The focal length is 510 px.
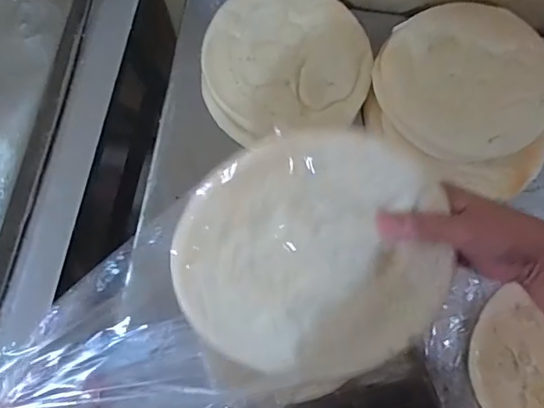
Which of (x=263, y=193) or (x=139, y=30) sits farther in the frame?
(x=139, y=30)

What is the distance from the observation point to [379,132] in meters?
0.621

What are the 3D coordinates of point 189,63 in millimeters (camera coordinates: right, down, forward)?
(-104, -177, 639)

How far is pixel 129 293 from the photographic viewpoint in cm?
60.3

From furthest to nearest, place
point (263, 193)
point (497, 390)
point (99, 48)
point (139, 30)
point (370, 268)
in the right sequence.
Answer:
point (139, 30), point (99, 48), point (497, 390), point (370, 268), point (263, 193)

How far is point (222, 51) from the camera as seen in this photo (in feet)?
2.012

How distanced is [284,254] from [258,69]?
0.315 metres

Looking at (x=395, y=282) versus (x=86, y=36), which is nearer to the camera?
(x=395, y=282)

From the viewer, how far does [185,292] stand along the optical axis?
0.380 metres

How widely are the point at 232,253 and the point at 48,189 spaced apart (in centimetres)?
31.3

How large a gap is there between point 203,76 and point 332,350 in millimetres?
368

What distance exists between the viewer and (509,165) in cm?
60.1

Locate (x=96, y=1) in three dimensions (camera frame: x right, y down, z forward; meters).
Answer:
(-0.223, -0.256, 0.638)

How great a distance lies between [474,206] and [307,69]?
0.315 m

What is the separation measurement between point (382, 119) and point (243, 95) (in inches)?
6.67

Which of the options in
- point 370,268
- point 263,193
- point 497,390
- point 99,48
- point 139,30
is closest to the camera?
point 263,193

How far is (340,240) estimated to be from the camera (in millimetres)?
375

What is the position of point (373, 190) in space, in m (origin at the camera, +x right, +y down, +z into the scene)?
(0.071, -0.009, 0.358)

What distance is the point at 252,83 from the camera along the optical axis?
613 millimetres

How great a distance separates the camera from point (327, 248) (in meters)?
0.376

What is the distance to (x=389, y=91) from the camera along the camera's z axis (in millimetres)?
603

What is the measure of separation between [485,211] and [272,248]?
153 mm

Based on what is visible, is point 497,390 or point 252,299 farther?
point 497,390
